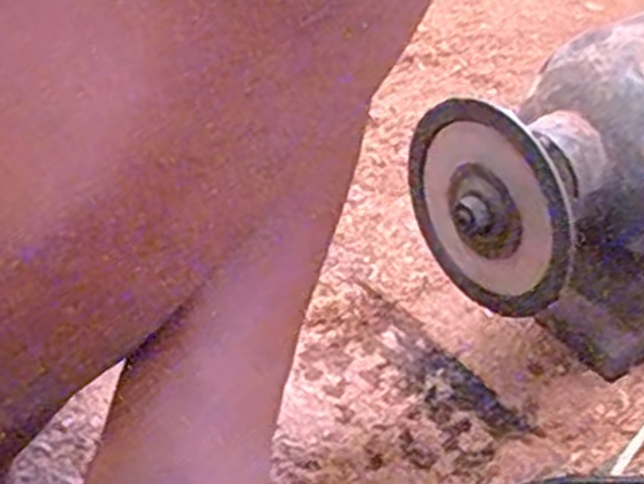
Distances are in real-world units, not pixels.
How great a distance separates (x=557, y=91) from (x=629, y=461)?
21.9 cm

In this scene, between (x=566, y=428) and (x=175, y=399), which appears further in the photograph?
(x=566, y=428)

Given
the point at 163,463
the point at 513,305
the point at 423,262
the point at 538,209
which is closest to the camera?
the point at 163,463

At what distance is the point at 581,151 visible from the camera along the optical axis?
524 mm

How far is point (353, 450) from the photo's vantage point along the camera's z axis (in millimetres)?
538

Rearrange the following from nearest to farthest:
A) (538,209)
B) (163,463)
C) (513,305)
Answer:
(163,463), (538,209), (513,305)

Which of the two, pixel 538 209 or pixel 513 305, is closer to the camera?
pixel 538 209

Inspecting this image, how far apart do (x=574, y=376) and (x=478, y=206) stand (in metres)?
0.155

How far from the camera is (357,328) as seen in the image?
0.621 meters

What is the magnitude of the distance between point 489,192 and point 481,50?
515 millimetres

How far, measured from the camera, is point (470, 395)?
0.577 metres

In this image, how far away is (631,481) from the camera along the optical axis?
507 mm

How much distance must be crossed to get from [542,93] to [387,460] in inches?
9.36

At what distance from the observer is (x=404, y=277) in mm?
663

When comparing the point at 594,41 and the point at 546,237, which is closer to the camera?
the point at 546,237

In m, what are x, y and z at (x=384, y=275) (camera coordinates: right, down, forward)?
(0.045, 0.024, 0.663)

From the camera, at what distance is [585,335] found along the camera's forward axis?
613 millimetres

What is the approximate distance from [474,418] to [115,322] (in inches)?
12.27

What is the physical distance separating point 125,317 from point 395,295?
0.364m

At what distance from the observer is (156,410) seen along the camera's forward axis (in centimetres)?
29.3

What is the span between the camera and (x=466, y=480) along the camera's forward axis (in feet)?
1.703

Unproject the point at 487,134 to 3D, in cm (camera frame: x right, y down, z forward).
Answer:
(8.5, -5.6, 48.5)

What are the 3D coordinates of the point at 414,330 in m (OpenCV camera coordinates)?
(0.062, 0.059, 0.622)
